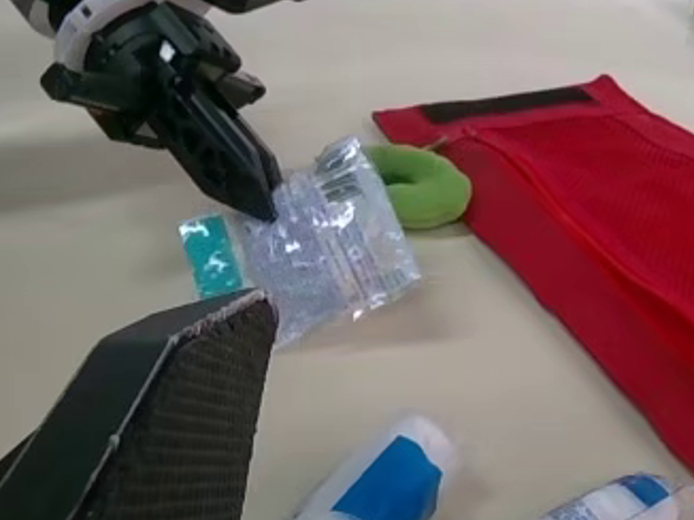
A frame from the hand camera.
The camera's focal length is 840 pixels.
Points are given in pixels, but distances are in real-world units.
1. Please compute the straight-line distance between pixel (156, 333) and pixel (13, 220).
Best guess: 36.8 centimeters.
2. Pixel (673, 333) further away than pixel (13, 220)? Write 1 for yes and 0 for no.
0
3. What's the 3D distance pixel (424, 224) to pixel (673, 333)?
13.4 centimeters
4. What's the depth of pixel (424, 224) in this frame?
It's roughly 41.6 centimeters from the lens.
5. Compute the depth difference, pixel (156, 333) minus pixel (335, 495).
Close to -18.3 centimeters.
